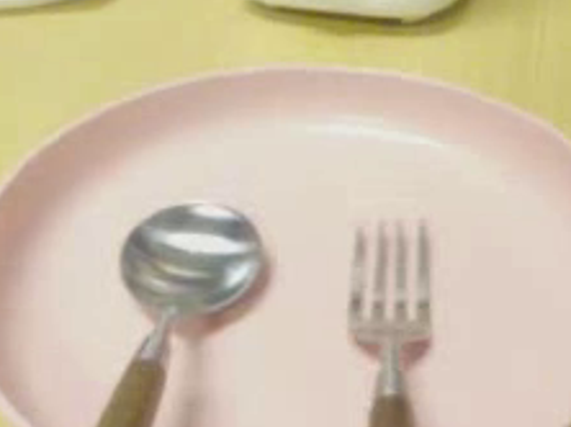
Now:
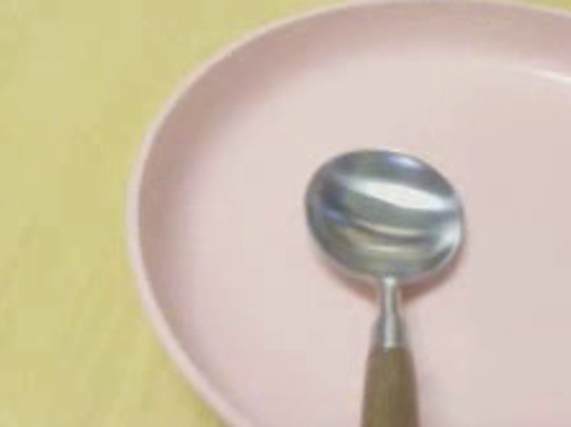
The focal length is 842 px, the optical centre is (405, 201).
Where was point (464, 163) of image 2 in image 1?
[301, 212]
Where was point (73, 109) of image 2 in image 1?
out of view
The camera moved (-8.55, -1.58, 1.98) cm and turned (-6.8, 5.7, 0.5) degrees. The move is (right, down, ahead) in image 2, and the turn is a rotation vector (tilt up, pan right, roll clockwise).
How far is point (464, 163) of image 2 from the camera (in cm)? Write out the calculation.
Same point in image 1: (301, 212)
Lens distortion: small
Corrected for the turn = (301, 212) rotated by (6.8, -5.7, -0.5) degrees = (213, 112)
Disparity in x = 213 - 464 = -251 px
Pixels from centre = 213 - 405 = -192 px
Depth = (focal length * move right - pixels from centre * move ahead) / disparity = (842 * (-8.55) - (-192) * 1.98) / (-251) = (-7199.1 - (-380.16)) / (-251) = -6818.94 / (-251) = 27.2 cm
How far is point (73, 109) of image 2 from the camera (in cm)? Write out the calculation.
Same point in image 1: out of view, so can't triangulate
Depth by eye ≈ 28.7 cm
